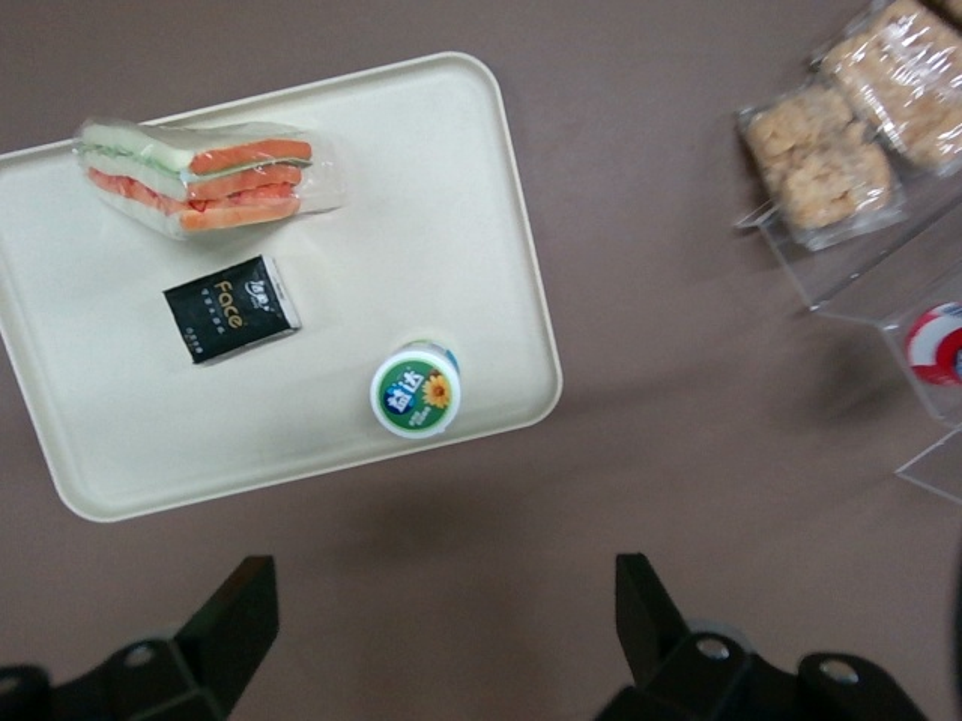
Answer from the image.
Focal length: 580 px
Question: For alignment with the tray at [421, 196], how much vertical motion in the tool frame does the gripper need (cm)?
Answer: 13.7 centimeters up

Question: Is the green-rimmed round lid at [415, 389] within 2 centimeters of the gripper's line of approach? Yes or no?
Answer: No

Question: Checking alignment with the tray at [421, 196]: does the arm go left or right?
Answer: Left

